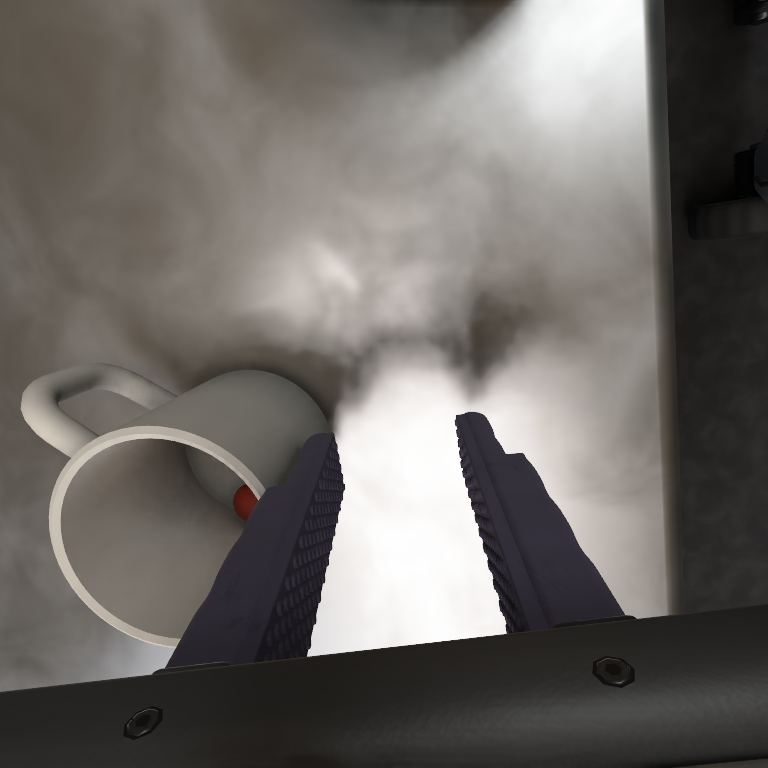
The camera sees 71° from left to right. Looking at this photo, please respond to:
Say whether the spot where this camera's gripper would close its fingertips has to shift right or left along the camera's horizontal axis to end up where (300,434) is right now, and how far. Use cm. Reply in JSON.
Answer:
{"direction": "left", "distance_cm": 3.9}

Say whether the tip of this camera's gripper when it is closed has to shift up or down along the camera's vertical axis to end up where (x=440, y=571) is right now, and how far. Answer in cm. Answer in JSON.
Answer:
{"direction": "down", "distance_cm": 6.7}

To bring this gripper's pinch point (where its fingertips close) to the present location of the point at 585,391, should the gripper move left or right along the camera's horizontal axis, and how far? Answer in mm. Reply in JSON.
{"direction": "right", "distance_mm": 83}

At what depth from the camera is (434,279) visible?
23.1cm

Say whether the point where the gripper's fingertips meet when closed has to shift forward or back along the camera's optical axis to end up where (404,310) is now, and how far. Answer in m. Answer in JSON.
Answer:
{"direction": "forward", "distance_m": 0.030}

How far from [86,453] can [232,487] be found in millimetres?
100

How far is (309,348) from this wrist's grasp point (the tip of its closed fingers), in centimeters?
7.0

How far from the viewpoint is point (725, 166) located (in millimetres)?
950

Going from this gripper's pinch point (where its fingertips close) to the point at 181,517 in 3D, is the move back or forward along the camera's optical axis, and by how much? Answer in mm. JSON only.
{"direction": "forward", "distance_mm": 31}

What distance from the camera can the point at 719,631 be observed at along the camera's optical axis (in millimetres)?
67

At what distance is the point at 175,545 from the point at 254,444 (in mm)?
80

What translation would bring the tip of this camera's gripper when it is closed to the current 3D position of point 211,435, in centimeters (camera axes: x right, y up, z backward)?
(-5.9, 1.0, 4.1)

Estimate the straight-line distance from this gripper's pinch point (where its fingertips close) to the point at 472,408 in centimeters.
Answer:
5.3

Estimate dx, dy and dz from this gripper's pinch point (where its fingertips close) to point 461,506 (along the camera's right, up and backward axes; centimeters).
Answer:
(3.1, -3.2, -5.0)

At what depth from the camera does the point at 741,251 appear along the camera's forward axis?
3.218ft

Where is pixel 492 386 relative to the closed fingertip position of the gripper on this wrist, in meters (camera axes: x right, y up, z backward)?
(0.043, 0.025, -0.034)

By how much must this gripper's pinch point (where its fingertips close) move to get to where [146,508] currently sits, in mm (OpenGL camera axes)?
(-104, -25, -15)

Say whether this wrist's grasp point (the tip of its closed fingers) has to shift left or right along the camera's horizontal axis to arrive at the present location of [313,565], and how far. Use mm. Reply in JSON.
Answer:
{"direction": "left", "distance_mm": 24}

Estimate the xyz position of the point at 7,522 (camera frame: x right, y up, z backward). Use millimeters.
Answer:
(-201, -74, -286)

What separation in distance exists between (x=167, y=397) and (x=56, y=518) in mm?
71
